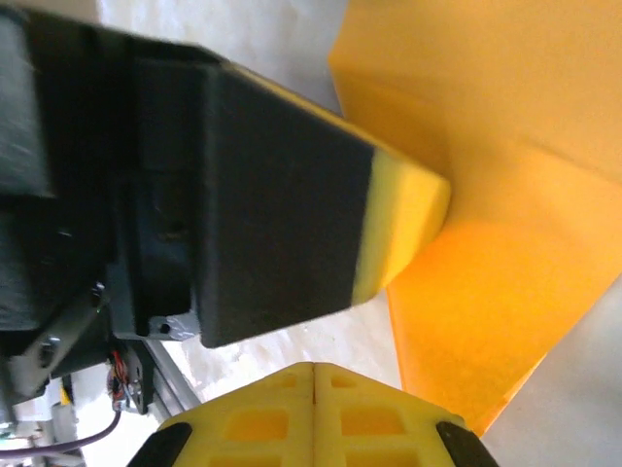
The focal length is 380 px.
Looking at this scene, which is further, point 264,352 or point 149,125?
point 264,352

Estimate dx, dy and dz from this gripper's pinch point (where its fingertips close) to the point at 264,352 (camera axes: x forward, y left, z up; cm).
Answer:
(9.9, 2.4, -2.3)

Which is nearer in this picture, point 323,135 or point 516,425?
point 323,135

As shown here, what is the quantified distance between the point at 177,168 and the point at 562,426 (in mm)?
109

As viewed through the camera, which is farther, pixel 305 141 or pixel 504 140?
pixel 504 140

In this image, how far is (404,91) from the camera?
0.366ft

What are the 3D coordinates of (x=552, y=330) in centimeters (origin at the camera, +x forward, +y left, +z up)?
(9.2, -5.8, -2.2)

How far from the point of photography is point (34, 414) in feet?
2.327

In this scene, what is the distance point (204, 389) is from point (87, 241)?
0.217 m

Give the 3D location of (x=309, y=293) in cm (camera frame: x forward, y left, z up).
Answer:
(8.2, 0.0, -1.2)

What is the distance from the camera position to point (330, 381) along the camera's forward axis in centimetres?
8.0

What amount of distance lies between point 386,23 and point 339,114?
3.1 centimetres

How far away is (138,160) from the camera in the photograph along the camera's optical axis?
78mm

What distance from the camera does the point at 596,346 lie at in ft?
0.281

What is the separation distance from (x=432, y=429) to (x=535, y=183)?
0.062 meters

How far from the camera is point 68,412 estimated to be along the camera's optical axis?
876 millimetres

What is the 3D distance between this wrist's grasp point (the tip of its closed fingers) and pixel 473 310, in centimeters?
4.9

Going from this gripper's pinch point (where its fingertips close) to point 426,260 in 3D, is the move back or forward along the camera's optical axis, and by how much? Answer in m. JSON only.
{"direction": "forward", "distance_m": 0.022}

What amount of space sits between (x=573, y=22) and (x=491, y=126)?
25 millimetres

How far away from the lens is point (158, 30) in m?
0.227

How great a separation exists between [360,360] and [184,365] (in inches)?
7.16

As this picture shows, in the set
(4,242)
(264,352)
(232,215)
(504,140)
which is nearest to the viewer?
(4,242)

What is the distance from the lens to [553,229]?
0.290 ft

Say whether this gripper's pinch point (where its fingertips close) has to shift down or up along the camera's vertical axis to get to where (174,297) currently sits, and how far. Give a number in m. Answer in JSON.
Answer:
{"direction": "up", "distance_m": 0.021}

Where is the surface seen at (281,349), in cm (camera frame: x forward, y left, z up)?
(18.1, 1.4, -5.3)

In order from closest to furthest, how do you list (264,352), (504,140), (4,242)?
(4,242) < (504,140) < (264,352)

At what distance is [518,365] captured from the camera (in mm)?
99
